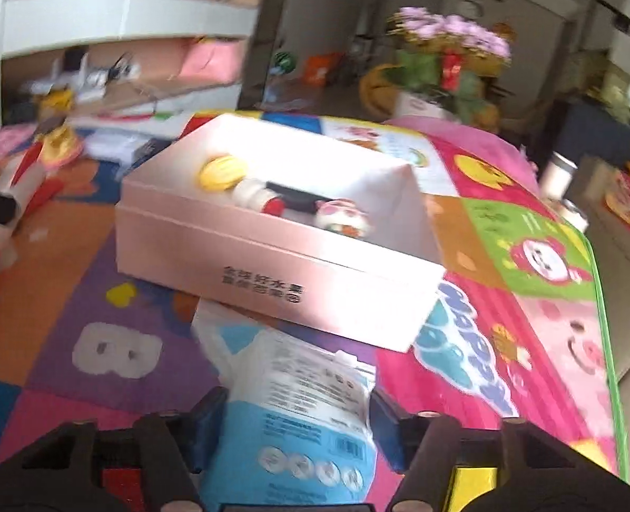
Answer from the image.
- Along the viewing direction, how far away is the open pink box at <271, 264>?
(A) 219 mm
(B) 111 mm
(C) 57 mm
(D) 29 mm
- A
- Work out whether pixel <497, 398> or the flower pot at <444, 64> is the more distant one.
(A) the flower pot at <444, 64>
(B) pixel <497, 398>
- A
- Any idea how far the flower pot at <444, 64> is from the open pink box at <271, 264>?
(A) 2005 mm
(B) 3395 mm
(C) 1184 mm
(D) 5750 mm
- C
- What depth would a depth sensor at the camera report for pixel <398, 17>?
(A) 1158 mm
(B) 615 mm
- A
